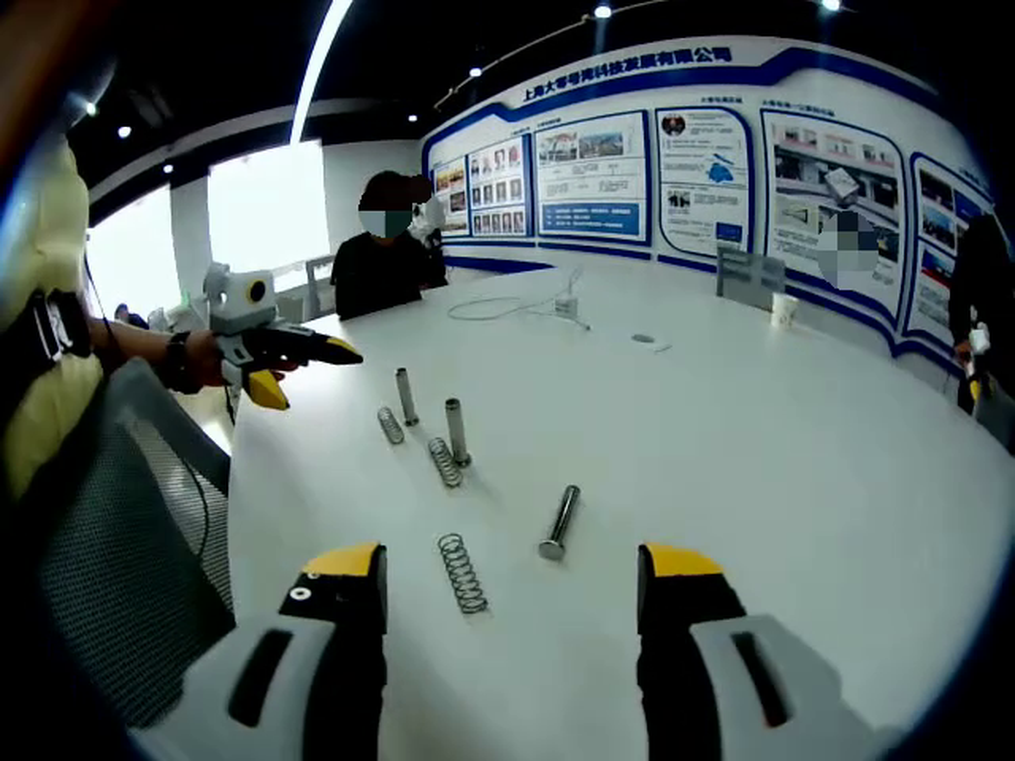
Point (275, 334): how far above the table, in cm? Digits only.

11.6

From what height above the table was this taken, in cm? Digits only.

18.3

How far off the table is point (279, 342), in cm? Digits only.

10.7

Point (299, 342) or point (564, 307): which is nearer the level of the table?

point (564, 307)

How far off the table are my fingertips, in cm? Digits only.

6.9

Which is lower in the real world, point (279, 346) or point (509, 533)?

point (509, 533)

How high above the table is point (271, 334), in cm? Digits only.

11.7

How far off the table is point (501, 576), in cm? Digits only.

0.0

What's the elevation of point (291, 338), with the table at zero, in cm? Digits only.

10.9

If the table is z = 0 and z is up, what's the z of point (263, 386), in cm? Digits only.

10.1

